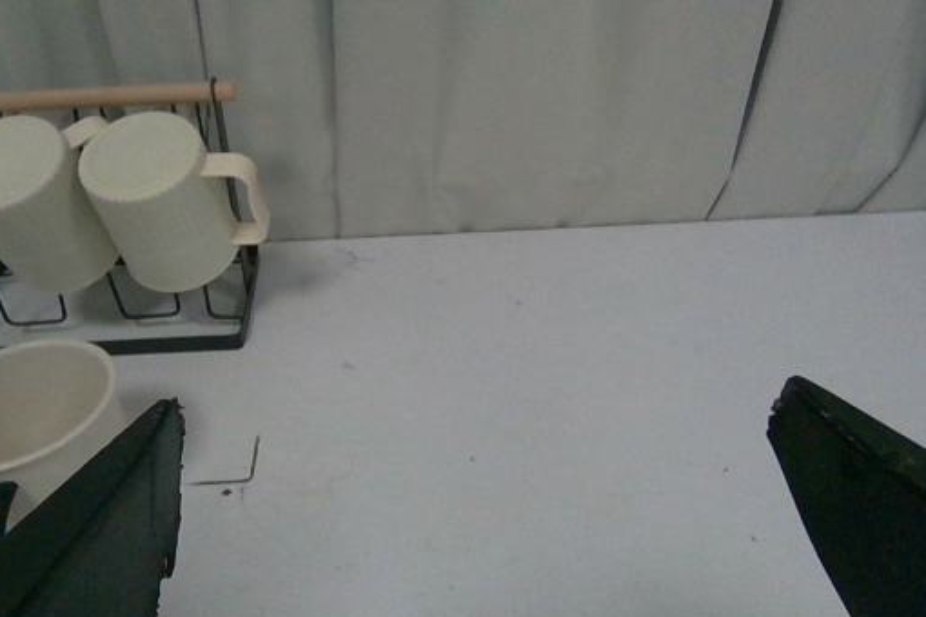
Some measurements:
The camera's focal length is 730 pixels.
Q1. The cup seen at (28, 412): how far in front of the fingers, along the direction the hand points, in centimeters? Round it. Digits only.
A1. 22

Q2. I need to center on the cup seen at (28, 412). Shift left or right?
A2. left

